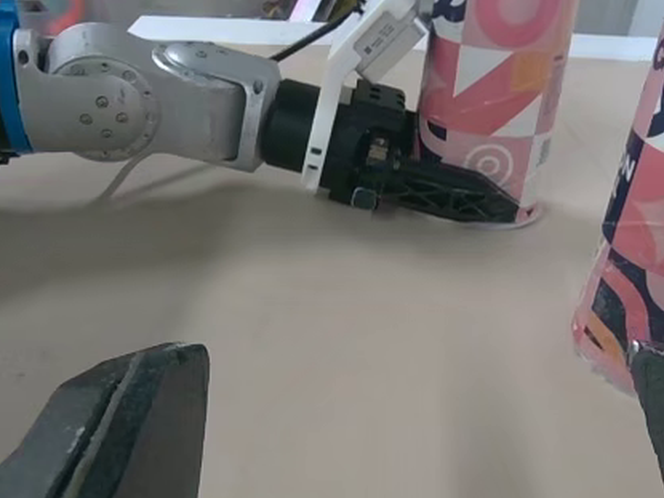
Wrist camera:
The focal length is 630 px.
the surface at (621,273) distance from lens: 22.7 cm
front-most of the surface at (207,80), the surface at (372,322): The surface at (372,322)
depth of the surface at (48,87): 30.6 cm
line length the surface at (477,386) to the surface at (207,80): 20.1 cm
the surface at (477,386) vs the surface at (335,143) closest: The surface at (477,386)
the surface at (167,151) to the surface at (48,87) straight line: 6.3 cm
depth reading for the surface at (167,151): 34.1 cm
